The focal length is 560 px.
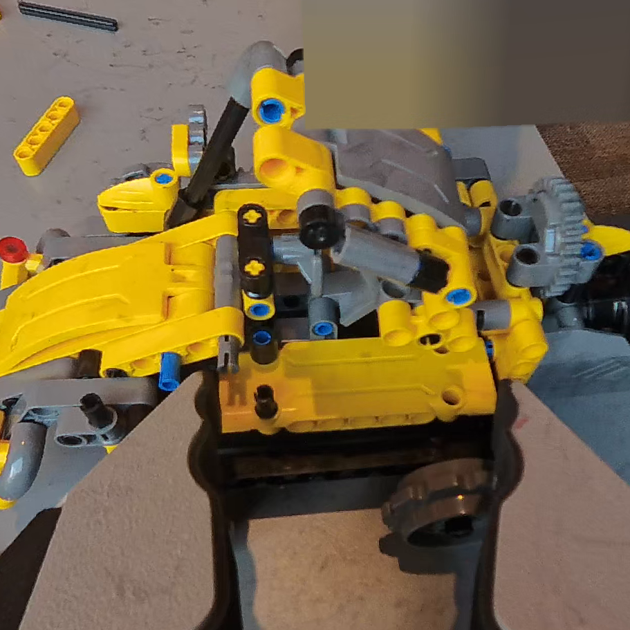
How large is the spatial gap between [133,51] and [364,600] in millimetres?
271

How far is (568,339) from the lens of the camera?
0.507 ft

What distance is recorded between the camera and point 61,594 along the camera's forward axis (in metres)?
0.072

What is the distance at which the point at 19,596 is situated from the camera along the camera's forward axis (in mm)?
72

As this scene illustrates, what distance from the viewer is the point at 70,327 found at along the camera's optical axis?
143mm

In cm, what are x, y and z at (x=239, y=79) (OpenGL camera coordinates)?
(-1.5, 4.8, -13.6)

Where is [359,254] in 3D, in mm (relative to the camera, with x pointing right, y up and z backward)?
(9, 10, -111)

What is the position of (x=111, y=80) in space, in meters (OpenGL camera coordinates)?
(-0.090, 0.099, -0.288)

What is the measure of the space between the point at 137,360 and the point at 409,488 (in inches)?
2.96

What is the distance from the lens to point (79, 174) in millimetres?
251

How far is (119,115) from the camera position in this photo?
0.274m

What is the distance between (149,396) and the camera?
0.140 meters

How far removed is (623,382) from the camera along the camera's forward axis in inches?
7.46

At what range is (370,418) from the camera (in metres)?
0.138
